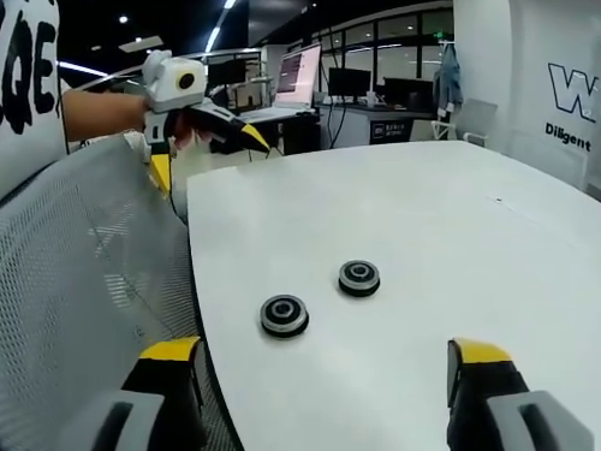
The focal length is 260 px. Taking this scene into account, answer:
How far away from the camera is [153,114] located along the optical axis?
0.266m

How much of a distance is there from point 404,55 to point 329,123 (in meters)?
2.005

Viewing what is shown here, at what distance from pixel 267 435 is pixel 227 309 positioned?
135 mm

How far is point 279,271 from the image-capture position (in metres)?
0.293

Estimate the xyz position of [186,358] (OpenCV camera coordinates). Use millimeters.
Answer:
(-63, 72, 116)

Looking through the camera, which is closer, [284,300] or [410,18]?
[284,300]

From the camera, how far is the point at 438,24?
227.1 centimetres

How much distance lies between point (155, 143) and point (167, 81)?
0.258 ft

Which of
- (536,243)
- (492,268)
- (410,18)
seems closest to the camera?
(492,268)

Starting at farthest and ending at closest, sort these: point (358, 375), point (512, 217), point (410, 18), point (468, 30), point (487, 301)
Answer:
1. point (410, 18)
2. point (468, 30)
3. point (512, 217)
4. point (487, 301)
5. point (358, 375)

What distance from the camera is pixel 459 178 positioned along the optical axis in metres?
0.545

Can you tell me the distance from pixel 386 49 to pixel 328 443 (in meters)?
4.426

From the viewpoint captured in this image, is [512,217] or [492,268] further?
[512,217]

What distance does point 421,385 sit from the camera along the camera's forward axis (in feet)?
0.512

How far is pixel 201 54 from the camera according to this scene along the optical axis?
12.828 ft

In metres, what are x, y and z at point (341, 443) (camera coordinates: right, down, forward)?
(0.025, 0.149, 0.126)

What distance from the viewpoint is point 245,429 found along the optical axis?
0.137m

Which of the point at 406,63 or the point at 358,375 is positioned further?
the point at 406,63

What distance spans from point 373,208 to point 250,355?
1.013 feet

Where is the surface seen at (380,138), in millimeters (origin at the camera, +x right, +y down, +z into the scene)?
(703, -773, 2102)

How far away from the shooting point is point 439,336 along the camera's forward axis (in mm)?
195

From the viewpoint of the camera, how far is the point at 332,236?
1.153 feet
